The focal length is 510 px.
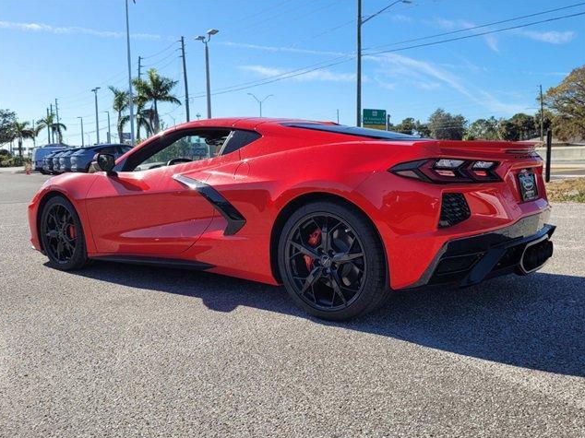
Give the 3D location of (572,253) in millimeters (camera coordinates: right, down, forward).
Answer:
(2695, 328, 4942)

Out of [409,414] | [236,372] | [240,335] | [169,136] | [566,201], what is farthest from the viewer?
[566,201]

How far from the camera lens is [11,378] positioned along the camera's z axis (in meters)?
2.49

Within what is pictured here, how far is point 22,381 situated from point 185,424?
963 millimetres

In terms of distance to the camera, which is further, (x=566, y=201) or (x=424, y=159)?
(x=566, y=201)

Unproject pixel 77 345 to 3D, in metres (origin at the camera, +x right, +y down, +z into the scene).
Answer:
(-1.21, 0.71, 2.89)

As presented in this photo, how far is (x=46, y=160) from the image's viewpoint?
26479 mm

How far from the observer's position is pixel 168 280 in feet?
14.1

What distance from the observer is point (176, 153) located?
419 centimetres

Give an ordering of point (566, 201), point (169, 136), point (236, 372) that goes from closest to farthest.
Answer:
point (236, 372) → point (169, 136) → point (566, 201)

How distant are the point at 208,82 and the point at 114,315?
29377 millimetres

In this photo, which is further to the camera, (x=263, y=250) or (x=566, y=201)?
(x=566, y=201)

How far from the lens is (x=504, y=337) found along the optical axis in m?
2.86

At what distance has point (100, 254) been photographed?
174 inches

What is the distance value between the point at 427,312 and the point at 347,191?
1004 mm

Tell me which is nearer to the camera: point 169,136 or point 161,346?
point 161,346

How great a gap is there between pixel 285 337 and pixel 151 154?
7.07ft

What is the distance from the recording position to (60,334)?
3077 mm

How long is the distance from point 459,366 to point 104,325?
2104mm

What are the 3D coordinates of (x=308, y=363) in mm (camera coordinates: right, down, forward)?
(81, 727, 2576)

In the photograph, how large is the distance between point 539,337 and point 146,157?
3218 mm

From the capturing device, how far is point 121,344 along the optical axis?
289cm

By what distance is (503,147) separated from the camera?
121 inches
